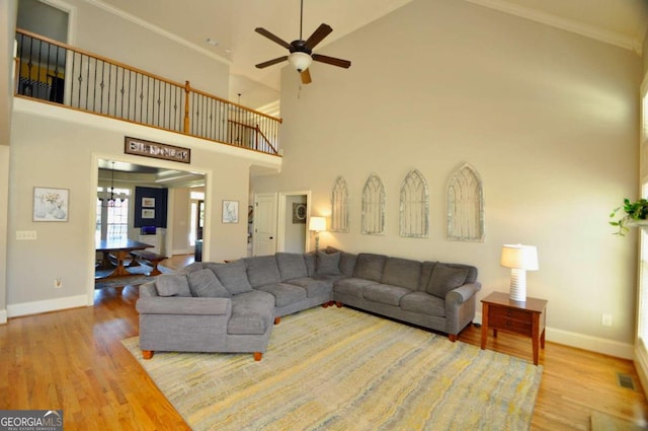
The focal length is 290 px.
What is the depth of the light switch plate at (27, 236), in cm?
386.1
